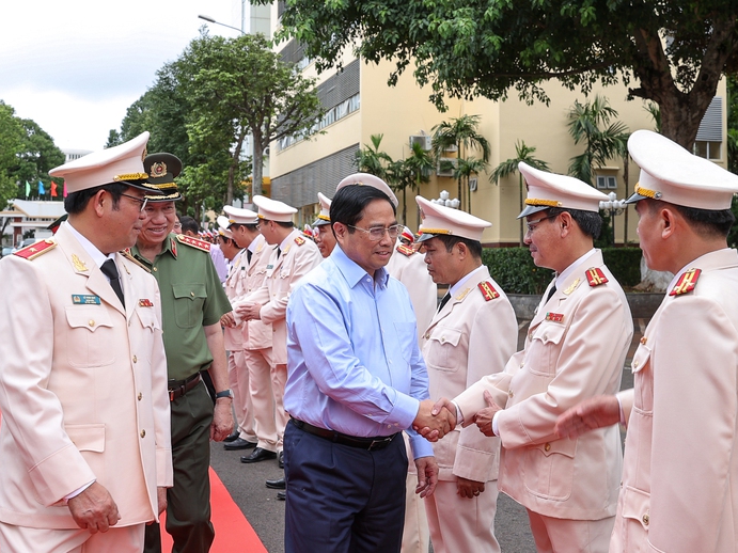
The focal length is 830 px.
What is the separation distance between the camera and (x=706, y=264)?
2264 millimetres

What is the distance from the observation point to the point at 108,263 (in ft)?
9.90

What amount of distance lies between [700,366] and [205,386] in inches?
105

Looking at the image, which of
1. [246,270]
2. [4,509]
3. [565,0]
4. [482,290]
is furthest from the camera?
[565,0]

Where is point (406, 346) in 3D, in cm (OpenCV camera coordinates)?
(14, 27, 320)

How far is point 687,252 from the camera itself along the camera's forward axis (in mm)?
2331

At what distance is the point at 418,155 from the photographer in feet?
89.2

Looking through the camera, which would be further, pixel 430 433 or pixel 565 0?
pixel 565 0

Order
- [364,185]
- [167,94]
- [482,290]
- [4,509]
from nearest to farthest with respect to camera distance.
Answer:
[4,509] → [364,185] → [482,290] → [167,94]

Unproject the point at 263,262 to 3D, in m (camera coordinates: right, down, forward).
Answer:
(-1.05, -0.14, 8.23)

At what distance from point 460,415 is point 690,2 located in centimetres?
1059

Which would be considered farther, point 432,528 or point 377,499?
point 432,528

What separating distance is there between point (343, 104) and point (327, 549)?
30.0 m

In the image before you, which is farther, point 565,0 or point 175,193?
point 565,0

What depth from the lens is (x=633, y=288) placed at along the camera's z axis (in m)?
18.3

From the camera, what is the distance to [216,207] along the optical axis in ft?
119

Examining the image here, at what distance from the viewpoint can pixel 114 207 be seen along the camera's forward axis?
292 cm

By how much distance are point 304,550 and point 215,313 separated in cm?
159

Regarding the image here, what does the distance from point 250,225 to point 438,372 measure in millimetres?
5257

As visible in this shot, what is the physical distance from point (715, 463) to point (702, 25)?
46.7 ft

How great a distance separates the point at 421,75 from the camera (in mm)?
14602

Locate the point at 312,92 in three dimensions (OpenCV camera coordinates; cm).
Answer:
(-211, -686, 3086)

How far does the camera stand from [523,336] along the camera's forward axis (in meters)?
14.9
